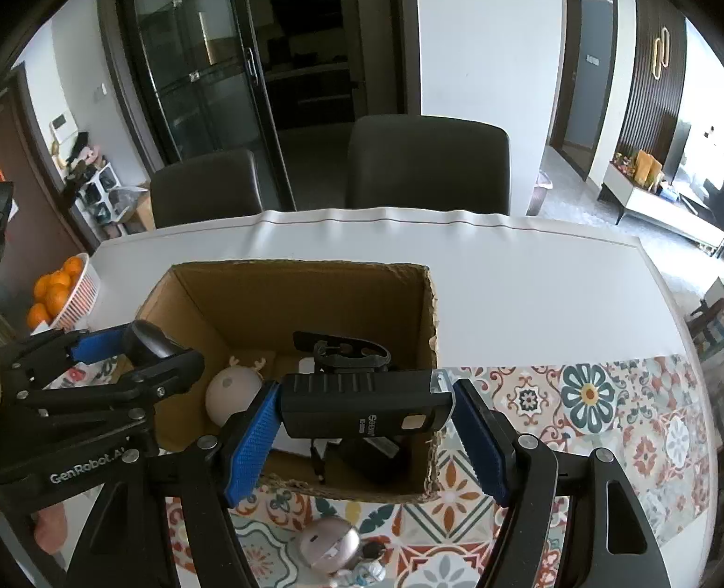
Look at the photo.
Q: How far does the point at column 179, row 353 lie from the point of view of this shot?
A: 12.6 cm.
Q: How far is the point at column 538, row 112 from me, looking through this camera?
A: 92.1 cm.
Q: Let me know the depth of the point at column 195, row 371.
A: 13.3 cm.
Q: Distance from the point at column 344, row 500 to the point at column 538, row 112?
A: 147.9 cm.
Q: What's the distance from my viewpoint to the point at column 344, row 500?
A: 22.4 cm.
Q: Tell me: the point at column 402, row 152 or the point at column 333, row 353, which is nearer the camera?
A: The point at column 333, row 353.
